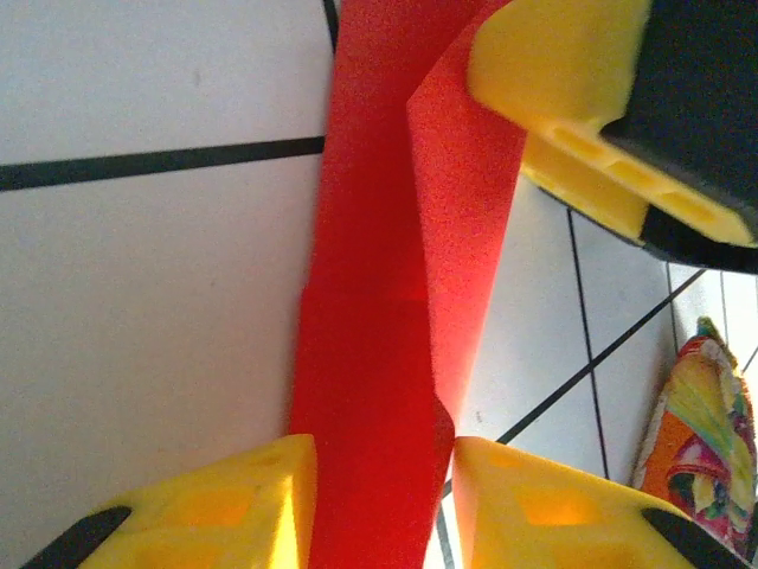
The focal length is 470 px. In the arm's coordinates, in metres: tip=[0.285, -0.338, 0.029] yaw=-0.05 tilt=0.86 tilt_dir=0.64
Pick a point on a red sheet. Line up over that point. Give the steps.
Red sheet: pixel (422, 162)
Going straight down, the gripper lands at: (345, 444)
Gap right in the image: about 0.016 m
Gap up in the image: about 0.065 m
Image right, in the arm's axes = (cos(yaw), sin(yaw)) = (cos(-0.05), sin(-0.05)) = (0.999, -0.050)
Image up, in the arm's axes = (-sin(yaw), cos(yaw)) = (0.050, 0.999)
Move = gap right * image right + gap up * image up = 0.016 * (0.999, -0.050) + 0.065 * (0.050, 0.999) = (0.019, 0.064) m
Target = tip + move = (0.285, -0.338) + (0.019, 0.064) = (0.304, -0.274) m
Length of the move = sqrt(0.019^2 + 0.064^2) = 0.067 m
Lined up before the move (within 0.02 m)? 0.067 >= 0.02, so no
